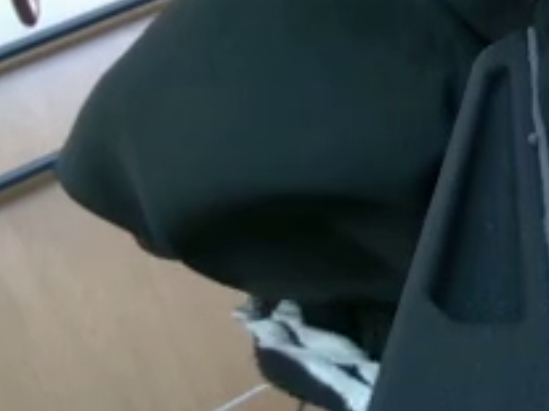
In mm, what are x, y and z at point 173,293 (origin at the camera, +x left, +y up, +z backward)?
(144, -132, -1444)

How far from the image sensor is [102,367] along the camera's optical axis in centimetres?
143.0

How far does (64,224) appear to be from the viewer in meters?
1.444

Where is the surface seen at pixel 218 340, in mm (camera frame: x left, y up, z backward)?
(75, -206, -1436)

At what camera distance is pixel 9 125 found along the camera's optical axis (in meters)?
1.468

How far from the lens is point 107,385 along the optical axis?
1428mm

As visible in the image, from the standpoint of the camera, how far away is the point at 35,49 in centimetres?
148.1

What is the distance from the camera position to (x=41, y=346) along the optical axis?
1.432 metres

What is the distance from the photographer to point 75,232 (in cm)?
144.6

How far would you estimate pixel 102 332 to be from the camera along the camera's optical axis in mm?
1435

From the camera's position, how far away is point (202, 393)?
56.27 inches

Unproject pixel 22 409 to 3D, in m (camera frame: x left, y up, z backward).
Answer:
(0.347, -0.289, -1.422)
